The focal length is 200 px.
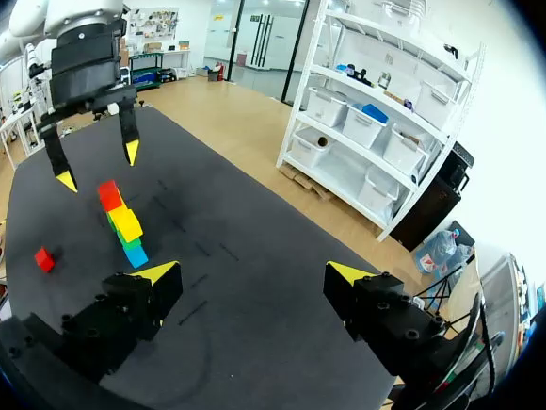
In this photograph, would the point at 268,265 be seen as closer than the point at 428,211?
Yes

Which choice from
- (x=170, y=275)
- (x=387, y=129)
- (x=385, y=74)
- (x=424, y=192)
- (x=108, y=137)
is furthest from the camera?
(x=387, y=129)

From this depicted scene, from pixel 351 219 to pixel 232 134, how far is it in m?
1.44

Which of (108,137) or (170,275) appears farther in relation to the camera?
(108,137)

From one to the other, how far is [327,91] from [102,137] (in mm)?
1422

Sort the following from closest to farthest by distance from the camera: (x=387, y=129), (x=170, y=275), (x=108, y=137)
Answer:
(x=170, y=275) → (x=108, y=137) → (x=387, y=129)

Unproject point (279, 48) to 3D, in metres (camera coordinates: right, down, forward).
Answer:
(0.148, -2.588, 2.562)

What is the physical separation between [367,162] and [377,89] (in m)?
0.77

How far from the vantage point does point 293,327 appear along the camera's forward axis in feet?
0.87

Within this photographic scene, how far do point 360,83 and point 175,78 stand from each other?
338.2cm

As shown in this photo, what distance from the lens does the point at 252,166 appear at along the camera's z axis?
1697 millimetres

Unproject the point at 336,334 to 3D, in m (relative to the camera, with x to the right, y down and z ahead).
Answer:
(0.108, 0.214, 0.268)

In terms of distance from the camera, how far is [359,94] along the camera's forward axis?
4.510 ft

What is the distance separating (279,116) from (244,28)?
205.5cm

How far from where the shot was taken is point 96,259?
0.24 metres

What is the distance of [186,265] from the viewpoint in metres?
0.29

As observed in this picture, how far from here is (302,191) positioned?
1621 mm

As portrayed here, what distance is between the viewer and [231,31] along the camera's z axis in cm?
262.0

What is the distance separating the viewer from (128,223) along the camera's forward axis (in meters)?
0.22

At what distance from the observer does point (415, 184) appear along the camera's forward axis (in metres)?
1.08

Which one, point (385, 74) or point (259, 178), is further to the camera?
point (259, 178)

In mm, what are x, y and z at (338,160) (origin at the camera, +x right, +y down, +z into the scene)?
(624, -413, 1789)

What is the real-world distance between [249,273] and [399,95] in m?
1.69
